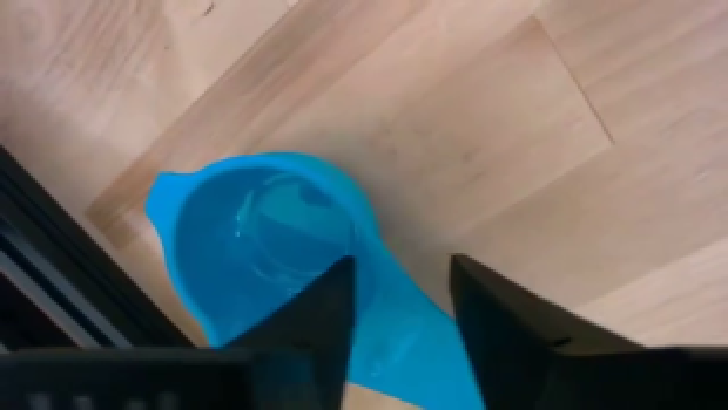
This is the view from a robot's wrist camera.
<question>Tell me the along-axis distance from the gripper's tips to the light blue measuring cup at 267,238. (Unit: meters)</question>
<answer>0.025 m</answer>
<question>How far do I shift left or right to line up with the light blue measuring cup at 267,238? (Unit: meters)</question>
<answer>left by 0.046 m</answer>
